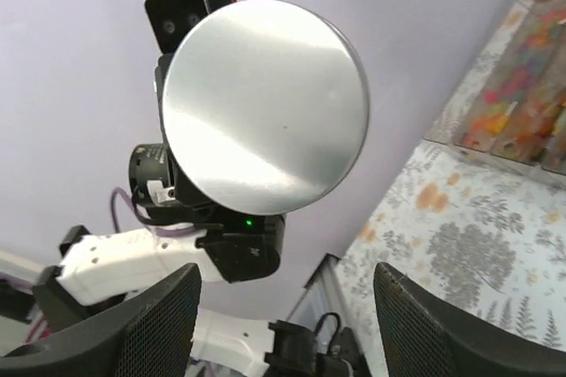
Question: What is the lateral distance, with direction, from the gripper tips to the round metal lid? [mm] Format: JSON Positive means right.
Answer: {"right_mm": -8}

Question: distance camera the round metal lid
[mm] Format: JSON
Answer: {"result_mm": 163}

